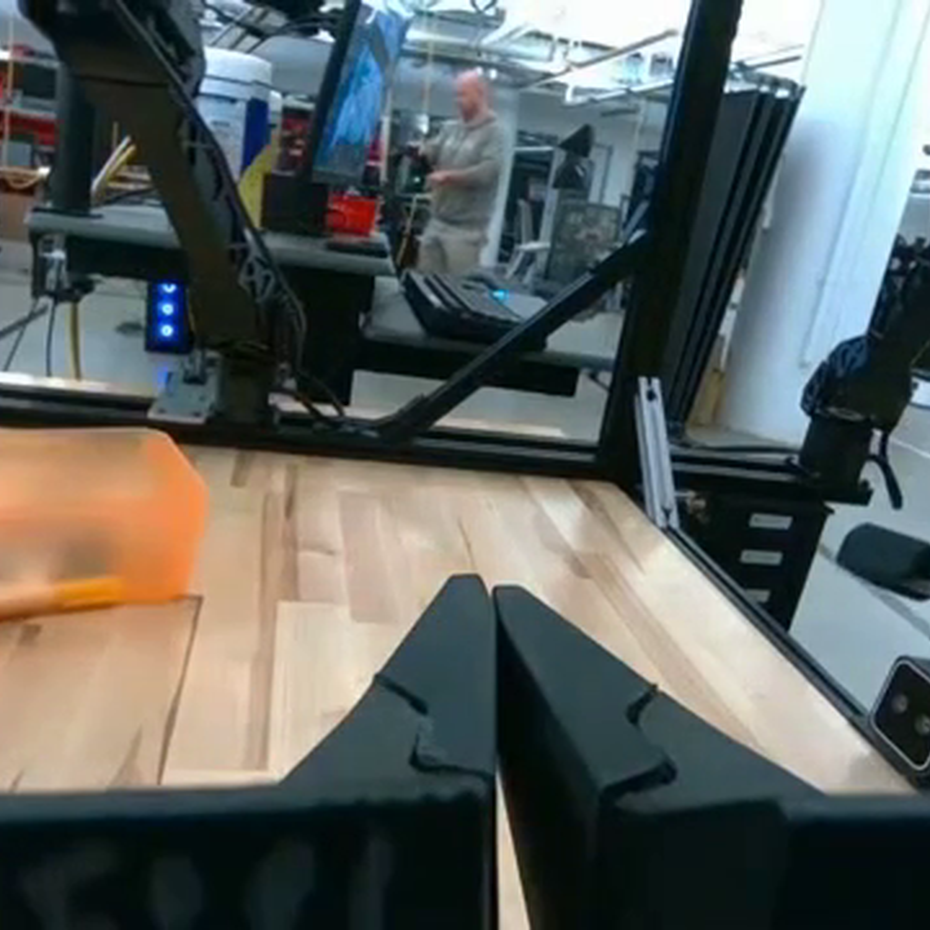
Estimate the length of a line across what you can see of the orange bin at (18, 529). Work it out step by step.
Real size: about 9.6 cm
Edge pixels: (10, 432), (26, 612)
Size in pixels = sqrt((26 - 10)^2 + (612 - 432)^2) = 181 px
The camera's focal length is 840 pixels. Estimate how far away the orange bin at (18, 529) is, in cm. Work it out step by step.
Distance = focal length * real size / size in pixels = 840 * 9.6 / 181 = 44.6 cm
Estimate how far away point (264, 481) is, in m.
0.663
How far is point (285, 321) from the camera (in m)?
0.751
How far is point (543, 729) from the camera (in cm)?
7.6
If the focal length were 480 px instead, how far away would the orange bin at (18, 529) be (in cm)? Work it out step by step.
Distance = focal length * real size / size in pixels = 480 * 9.6 / 181 = 25.5 cm
